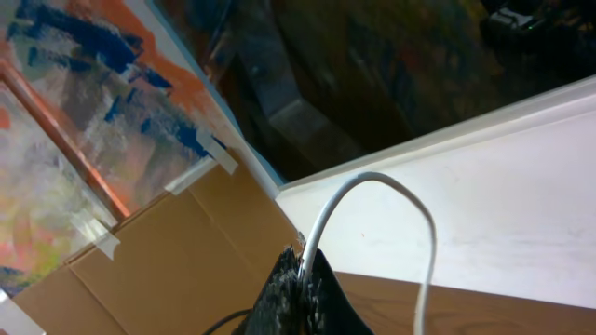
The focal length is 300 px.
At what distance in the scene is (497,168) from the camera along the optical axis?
1.605 ft

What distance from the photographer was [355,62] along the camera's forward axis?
1365 mm

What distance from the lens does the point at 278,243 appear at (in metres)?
1.123

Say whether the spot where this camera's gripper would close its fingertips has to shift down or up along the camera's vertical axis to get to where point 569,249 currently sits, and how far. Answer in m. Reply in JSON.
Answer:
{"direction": "down", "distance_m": 0.101}

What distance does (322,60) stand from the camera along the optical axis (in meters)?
1.280

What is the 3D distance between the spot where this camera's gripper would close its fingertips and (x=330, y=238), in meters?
0.965

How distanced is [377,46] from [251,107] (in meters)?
0.747

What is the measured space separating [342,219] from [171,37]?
898 mm

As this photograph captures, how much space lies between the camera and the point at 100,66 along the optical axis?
0.978m

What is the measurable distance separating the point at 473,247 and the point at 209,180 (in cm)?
80.7

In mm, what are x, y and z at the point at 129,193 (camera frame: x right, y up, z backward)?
(-514, -85, -935)

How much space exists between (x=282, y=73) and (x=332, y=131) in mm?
299

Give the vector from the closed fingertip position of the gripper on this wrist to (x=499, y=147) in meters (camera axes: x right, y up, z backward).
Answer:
(0.321, 0.063, -0.375)

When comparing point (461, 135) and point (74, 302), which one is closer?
point (461, 135)

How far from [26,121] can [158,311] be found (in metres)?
0.669

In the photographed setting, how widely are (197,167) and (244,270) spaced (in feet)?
1.276

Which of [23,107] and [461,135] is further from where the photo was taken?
[23,107]

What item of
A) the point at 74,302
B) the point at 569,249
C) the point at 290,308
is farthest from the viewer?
the point at 74,302

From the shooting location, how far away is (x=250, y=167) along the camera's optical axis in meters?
1.141

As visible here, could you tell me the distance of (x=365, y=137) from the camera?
1.276 meters

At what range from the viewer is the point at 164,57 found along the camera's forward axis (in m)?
1.084

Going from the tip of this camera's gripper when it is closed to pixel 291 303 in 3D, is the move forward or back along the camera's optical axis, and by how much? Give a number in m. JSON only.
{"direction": "back", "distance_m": 0.028}

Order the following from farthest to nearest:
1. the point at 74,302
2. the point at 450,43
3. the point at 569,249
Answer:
the point at 450,43 → the point at 74,302 → the point at 569,249

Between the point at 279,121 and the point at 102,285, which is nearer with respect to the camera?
the point at 102,285

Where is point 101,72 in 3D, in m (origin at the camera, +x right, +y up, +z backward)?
(-0.632, 0.305, -0.976)

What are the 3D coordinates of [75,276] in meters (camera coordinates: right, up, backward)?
(-0.603, -0.306, -0.822)

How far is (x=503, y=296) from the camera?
0.628 metres
